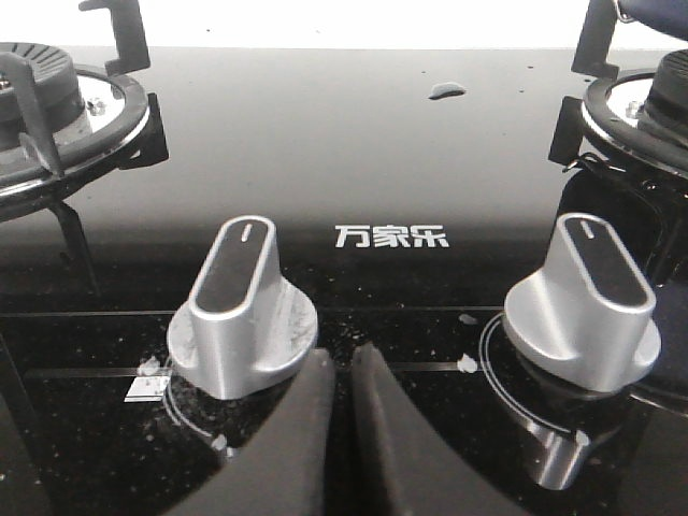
Measured from the camera, the closer of the point at <224, 330> and the point at <261, 34> is the point at <224, 330>.
Relative to the camera, the point at <559, 40> sits at a depth of 0.49 m.
Seen from the camera, the point at <610, 312> lies at a depth of 0.13 m.
